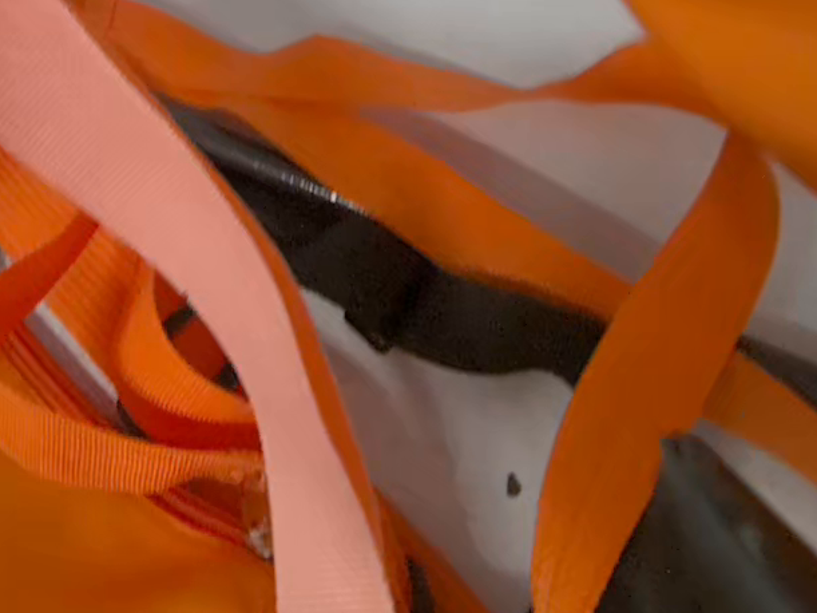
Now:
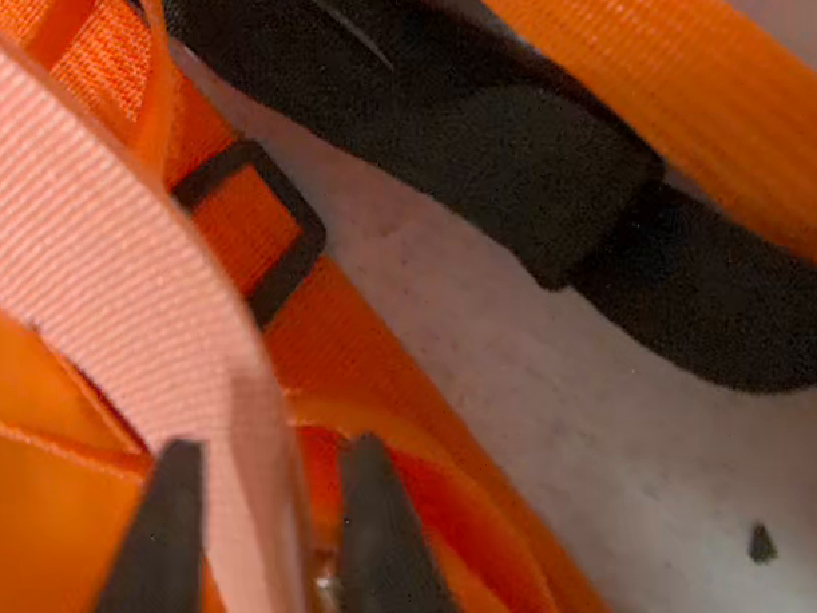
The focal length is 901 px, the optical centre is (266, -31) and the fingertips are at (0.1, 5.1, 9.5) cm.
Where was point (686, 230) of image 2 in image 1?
[438, 290]
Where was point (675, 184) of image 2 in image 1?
[430, 266]
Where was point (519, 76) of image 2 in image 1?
[344, 219]
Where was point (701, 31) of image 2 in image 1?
[433, 181]
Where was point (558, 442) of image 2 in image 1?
[398, 449]
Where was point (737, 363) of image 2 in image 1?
[470, 358]
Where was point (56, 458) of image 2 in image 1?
[94, 489]
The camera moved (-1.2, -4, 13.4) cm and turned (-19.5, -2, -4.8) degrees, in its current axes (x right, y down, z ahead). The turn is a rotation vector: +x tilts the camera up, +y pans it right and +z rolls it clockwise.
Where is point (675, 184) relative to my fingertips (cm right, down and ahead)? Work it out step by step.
Match in image 1: (430, 266)
Lens distortion: small
Corrected for the turn = (430, 266) rotated by (19.5, 2, 4.8) degrees = (442, -36)
Shift in x = 442 - 675 = -233 px
Pixels from centre = 442 - 266 = 176 px
Depth = (focal length · move right - pixels from centre · move ahead) / shift = (901 · (-1.2) - 176 · 13.4) / (-233) = (-1081.2 - 2358.4) / (-233) = -3439.6 / (-233) = 14.8 cm
Right of the camera ≈ 6.7 cm
Down from the camera ≈ 3.3 cm
From the fingertips = (right, down, depth) - fingertips = (6.7, 3.3, 14.8) - (0.1, 5.1, 9.5) = (6.6, -1.8, 5.3) cm
Between the fingers? no
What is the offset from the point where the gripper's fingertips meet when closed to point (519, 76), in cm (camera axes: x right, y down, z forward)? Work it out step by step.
Match in image 1: (344, 219)
Lens distortion: small, but non-square pixels can throw off triangulation
Depth ≈ 16.4 cm
Right of the camera = (x - centre x) · depth / focal length = (519 - 266) · 16.4 / 901 = 4.6 cm
Down from the camera = (y - centre y) · depth / focal length = (76 - (-31)) · 16.4 / 901 = 1.9 cm
From the fingertips = (right, down, depth) - fingertips = (4.6, 1.9, 16.4) - (0.1, 5.1, 9.5) = (4.5, -3.2, 6.9) cm
Between the fingers? no
